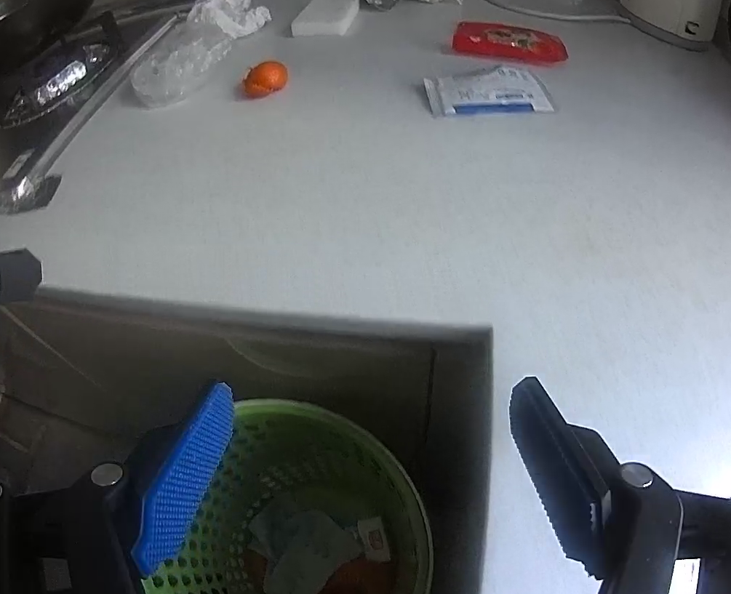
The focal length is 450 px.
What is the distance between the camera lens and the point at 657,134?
304 mm

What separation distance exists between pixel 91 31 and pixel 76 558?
0.70 m

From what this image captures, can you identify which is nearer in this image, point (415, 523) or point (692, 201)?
point (692, 201)

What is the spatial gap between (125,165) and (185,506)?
349mm

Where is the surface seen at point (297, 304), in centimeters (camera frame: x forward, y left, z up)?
(24.6, 3.7, -0.5)

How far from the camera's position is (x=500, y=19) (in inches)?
17.17

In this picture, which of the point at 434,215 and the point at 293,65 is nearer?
the point at 434,215

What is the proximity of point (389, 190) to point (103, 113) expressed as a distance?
35.7 cm

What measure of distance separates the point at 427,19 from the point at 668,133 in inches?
11.66

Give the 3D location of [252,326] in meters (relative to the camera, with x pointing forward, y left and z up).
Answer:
(0.256, 0.066, -0.018)

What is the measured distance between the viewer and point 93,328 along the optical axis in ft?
1.14

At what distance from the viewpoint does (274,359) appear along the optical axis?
329 millimetres

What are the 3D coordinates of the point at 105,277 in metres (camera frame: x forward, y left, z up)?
(0.272, 0.179, 0.011)

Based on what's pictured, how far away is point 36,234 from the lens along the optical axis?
309 mm

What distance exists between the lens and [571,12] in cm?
44.9

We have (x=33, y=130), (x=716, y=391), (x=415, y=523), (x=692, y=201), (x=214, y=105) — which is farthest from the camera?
(x=33, y=130)

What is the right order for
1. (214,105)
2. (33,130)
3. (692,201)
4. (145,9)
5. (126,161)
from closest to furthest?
(692,201)
(126,161)
(214,105)
(33,130)
(145,9)

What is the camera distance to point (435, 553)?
32.6 centimetres

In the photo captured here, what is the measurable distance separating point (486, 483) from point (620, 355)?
0.10m

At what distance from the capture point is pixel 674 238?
24.5cm

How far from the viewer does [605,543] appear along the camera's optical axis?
0.06 metres

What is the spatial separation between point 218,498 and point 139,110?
0.43 metres

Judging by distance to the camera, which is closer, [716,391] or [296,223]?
[716,391]
